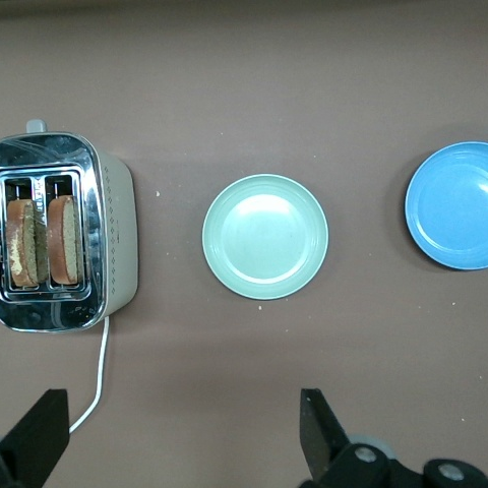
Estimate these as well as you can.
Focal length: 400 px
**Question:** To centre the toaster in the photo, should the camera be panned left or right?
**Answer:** Left

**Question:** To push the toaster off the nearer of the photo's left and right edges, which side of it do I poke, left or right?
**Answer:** Right

